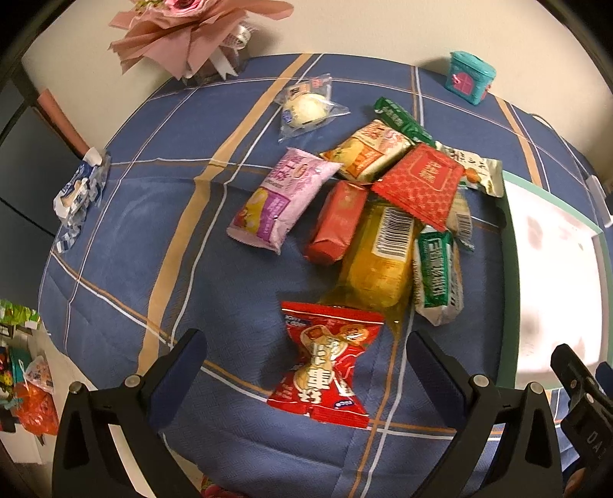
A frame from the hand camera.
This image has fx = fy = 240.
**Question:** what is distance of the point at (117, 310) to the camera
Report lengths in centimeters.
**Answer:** 20.2 centimeters from the camera.

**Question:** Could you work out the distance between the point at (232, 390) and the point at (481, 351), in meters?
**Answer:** My estimate is 0.217 meters.

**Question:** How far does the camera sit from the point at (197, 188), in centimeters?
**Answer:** The depth is 24.4 centimeters.

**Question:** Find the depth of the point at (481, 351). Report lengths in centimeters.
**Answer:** Somewhere near 15.3 centimeters.

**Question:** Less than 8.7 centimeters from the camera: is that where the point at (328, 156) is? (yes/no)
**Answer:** no

